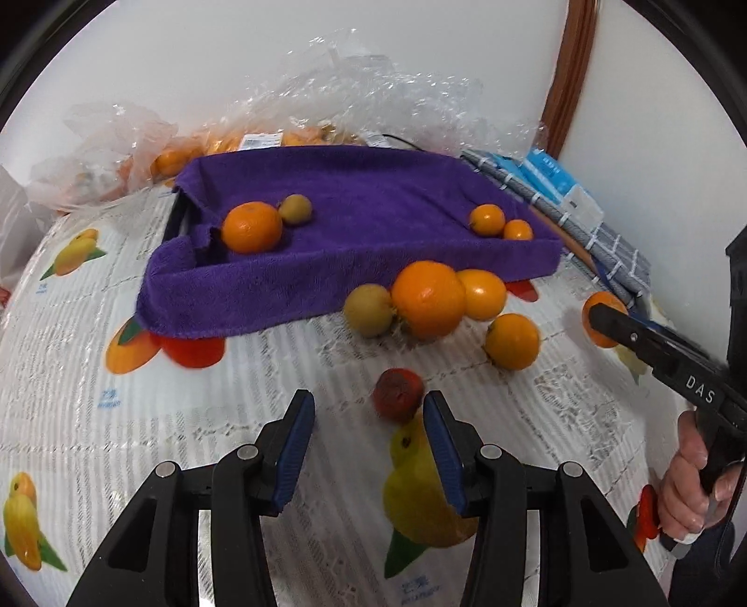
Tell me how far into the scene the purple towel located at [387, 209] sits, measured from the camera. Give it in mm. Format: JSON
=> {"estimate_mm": 252}
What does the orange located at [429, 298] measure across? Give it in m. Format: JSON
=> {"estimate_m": 0.037}
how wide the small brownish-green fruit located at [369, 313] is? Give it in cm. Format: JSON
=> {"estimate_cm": 2.5}
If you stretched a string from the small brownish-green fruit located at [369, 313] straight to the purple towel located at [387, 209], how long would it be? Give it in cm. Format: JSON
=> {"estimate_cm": 14.8}
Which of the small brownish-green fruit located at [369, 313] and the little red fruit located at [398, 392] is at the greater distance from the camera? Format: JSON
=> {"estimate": "small brownish-green fruit"}
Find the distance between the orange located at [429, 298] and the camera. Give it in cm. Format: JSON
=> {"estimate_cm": 14.0}
